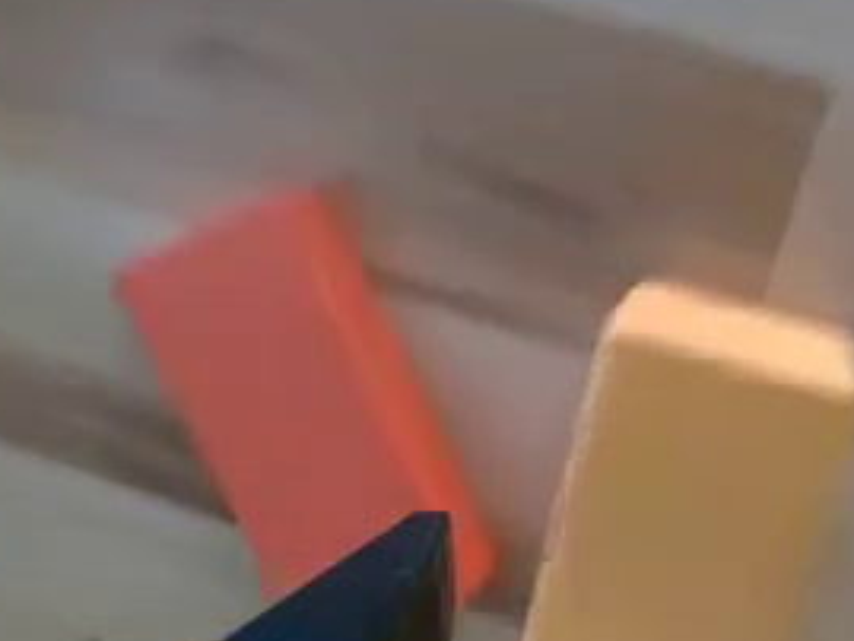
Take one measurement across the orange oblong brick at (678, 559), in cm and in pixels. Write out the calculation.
Real size ≈ 3.2 cm
Edges: (550, 523), (812, 598)
Apparent size = √((812 − 550)² + (598 − 523)²) = 273 px
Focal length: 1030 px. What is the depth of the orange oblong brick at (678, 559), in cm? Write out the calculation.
Depth = focal length × real size / apparent size = 1030 × 3.2 / 273 = 12.1 cm
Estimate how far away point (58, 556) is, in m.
0.17
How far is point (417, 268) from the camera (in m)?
0.15
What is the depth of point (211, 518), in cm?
16.3
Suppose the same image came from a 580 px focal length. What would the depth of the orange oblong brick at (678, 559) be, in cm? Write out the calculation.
Depth = focal length × real size / apparent size = 580 × 3.2 / 273 = 6.8 cm
